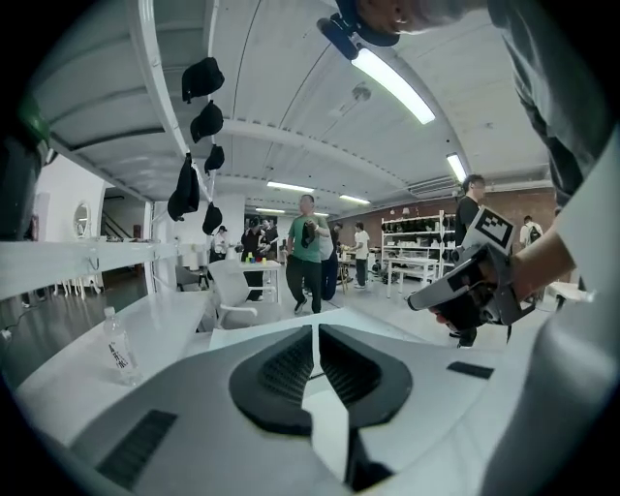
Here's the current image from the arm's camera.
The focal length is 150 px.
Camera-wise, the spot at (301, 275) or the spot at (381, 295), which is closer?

spot at (301, 275)

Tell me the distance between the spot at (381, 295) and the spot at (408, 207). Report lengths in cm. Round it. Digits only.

320

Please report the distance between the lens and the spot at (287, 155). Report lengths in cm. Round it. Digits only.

277

